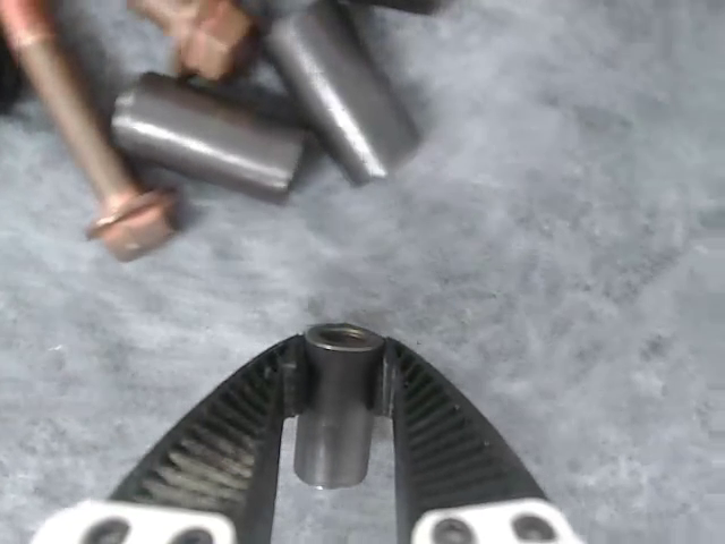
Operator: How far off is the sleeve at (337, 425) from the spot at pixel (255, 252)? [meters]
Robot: Estimated: 0.044 meters.
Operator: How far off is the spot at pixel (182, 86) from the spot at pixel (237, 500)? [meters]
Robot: Estimated: 0.076 meters.
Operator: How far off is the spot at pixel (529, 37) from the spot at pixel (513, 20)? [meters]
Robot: Estimated: 0.005 meters.
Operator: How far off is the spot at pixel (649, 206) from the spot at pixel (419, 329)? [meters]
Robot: Estimated: 0.061 meters.
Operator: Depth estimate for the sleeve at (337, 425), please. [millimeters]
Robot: 115 millimeters or so.
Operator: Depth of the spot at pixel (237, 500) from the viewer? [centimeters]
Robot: That's 7.9 centimeters.
